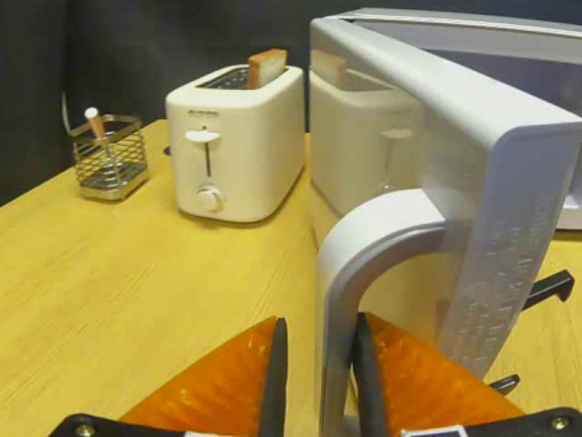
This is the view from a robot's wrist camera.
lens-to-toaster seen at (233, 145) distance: 0.446 metres
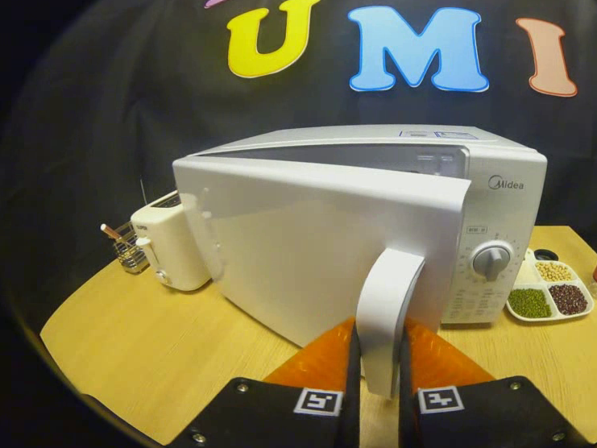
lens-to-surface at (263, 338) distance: 0.317 metres
